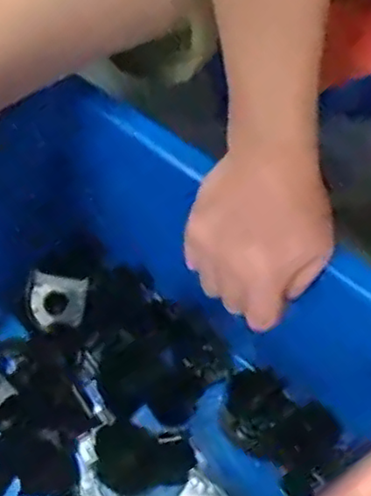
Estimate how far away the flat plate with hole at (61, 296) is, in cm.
68.8
